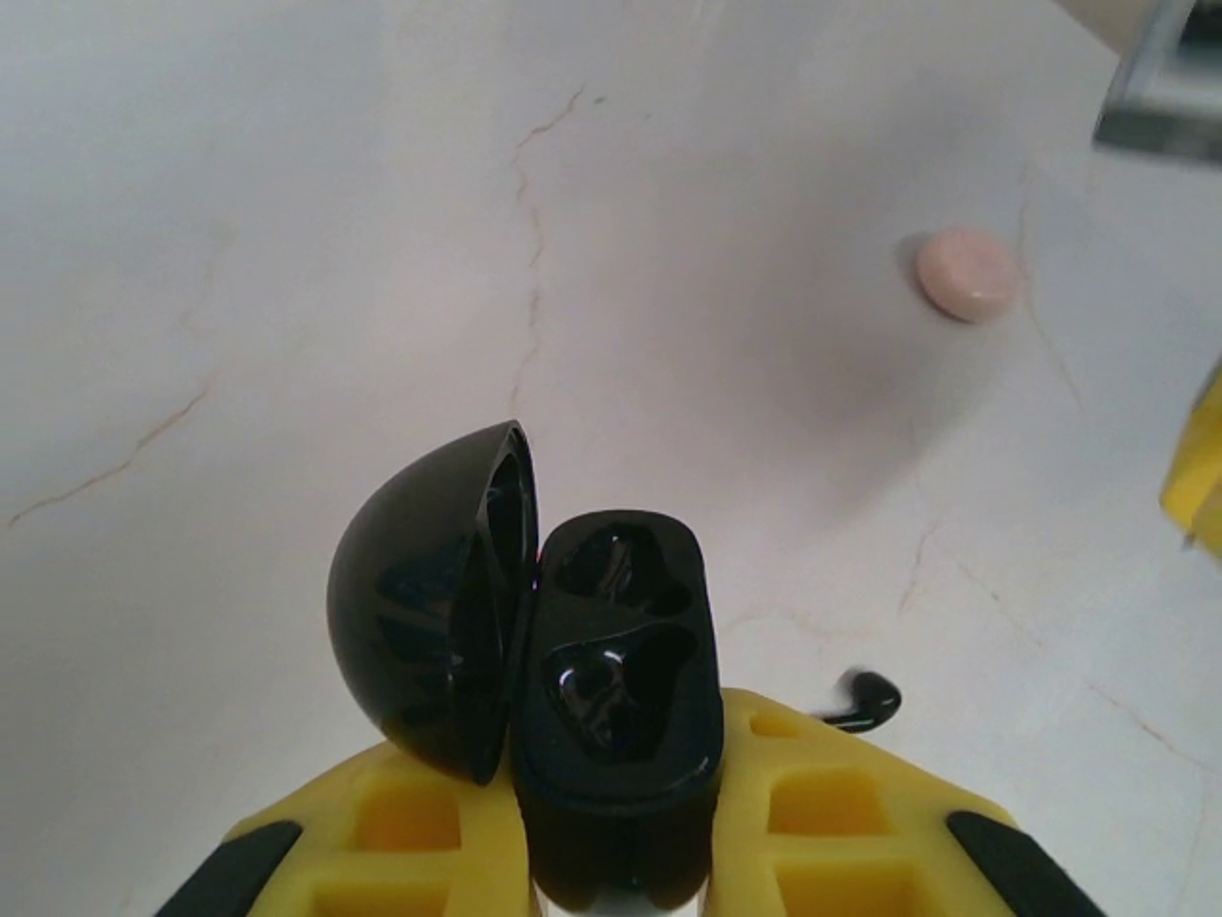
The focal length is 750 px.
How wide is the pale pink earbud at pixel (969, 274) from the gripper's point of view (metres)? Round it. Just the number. 0.05
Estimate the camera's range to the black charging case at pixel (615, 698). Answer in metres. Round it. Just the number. 0.08
